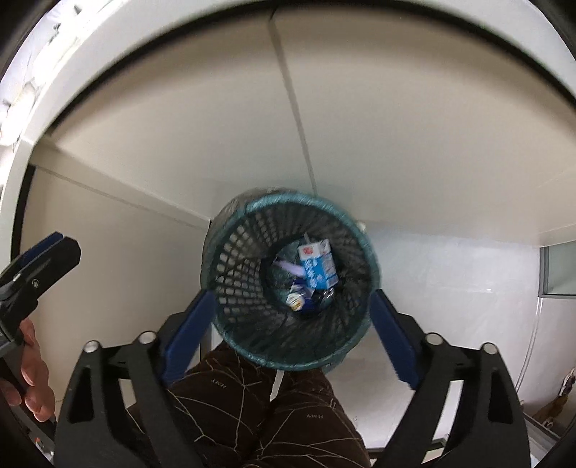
Calculate the distance from the surface at [255, 201] to the surface at [129, 122]. A rough figure will do.
0.22 meters

What's the distance from my viewpoint to the surface at [387, 262]? A rough figure will do.
0.77 meters

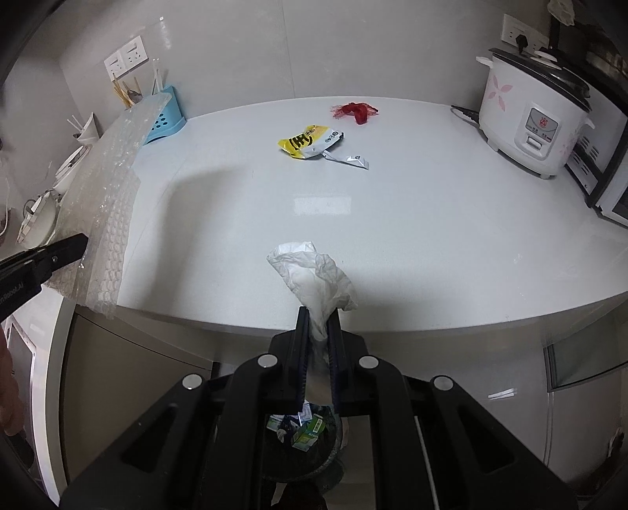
Calculate the distance from the surface at [448, 112] to the surface at [375, 267]. A rough figure will do.
0.50 meters

What's the distance from my viewpoint to the surface at [419, 262]? A rough figure will do.
0.25 meters

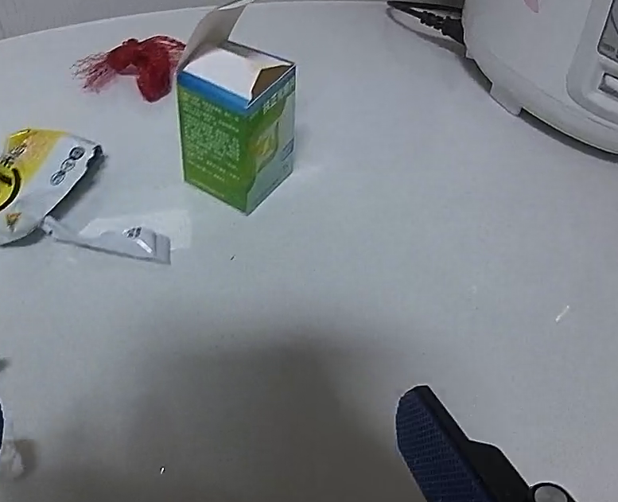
Calculate the distance from the surface at [448, 274] to the surface at [66, 326]. A rough figure will do.
0.20 meters

What's the distance from my viewpoint to the surface at [254, 186]? A rough figure will do.
0.26 meters

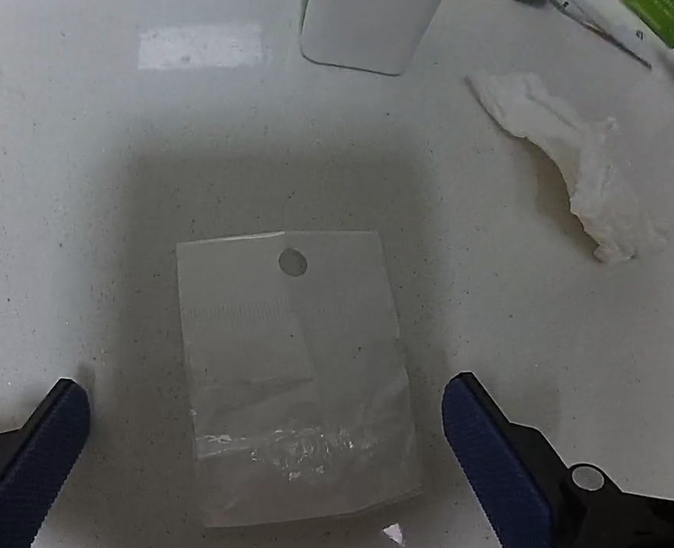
Calculate the distance from the surface at [39, 337] to the surface at [288, 383]. A rough figure will do.
0.07 meters

What's the distance from my viewpoint to the surface at [274, 282]? A rough figure will do.
0.13 meters

